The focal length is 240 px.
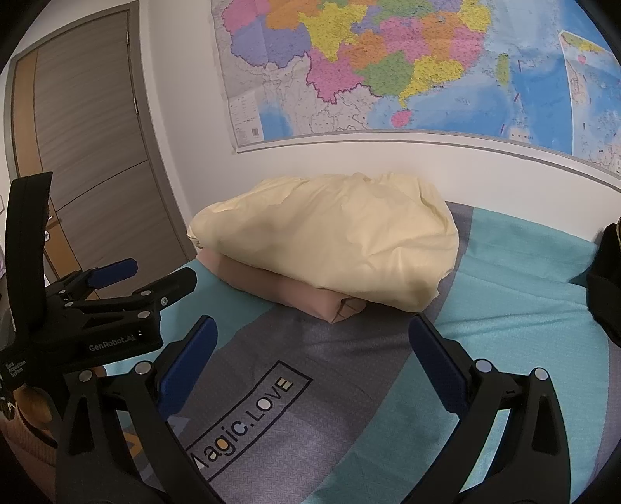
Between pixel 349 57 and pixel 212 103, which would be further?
pixel 212 103

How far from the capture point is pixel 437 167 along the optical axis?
311 mm

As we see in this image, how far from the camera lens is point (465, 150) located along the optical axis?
0.267 m

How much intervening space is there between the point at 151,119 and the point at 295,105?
990 mm

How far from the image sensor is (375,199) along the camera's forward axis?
25.8cm

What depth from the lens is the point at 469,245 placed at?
0.985ft

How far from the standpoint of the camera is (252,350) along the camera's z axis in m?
0.218

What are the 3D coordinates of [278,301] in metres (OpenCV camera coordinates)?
(-0.038, 0.055, 0.265)

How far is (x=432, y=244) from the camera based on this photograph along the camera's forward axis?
20.9 cm

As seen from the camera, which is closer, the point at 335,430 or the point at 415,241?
the point at 335,430

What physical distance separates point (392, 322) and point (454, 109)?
0.290 meters

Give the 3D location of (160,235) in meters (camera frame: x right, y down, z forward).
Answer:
(-0.827, -0.090, 1.126)

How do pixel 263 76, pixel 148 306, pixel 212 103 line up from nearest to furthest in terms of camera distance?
pixel 148 306
pixel 263 76
pixel 212 103

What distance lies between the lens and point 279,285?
254mm

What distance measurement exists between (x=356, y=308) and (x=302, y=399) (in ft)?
0.346

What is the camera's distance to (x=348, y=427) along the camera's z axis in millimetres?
139

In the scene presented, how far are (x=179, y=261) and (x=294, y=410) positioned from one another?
1.359 metres
